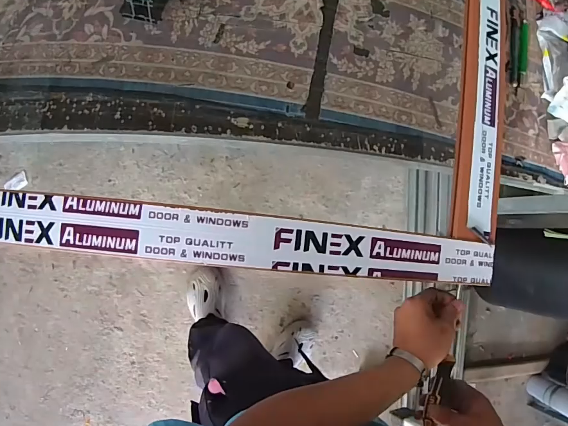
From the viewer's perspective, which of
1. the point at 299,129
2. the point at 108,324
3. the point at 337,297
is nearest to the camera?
the point at 299,129

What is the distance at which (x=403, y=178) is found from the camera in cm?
126.8

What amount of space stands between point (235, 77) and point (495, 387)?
1.571m

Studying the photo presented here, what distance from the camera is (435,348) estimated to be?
1.295 ft

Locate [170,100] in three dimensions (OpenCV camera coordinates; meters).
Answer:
(-0.145, -0.136, 0.463)

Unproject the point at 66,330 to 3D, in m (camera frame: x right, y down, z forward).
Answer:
(-0.703, 0.327, 1.064)

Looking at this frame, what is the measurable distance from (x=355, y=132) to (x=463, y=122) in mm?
142

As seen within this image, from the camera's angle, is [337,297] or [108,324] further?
[337,297]

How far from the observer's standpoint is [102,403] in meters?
1.057

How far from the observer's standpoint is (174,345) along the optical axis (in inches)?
45.07

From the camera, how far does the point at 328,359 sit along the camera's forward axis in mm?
1244

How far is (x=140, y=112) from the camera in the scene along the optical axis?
0.455 metres

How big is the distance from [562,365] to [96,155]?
199.7cm

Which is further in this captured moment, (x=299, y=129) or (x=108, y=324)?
(x=108, y=324)

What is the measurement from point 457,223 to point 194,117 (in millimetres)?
348

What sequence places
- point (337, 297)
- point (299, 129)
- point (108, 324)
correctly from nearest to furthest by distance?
point (299, 129), point (108, 324), point (337, 297)

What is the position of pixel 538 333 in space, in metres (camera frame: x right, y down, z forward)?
(1.095, 0.526, 1.415)

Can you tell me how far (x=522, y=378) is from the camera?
140.7 centimetres

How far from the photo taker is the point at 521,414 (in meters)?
1.394

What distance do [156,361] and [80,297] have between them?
305 millimetres

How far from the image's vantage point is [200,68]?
0.471 meters

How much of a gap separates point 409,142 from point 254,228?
0.259 m
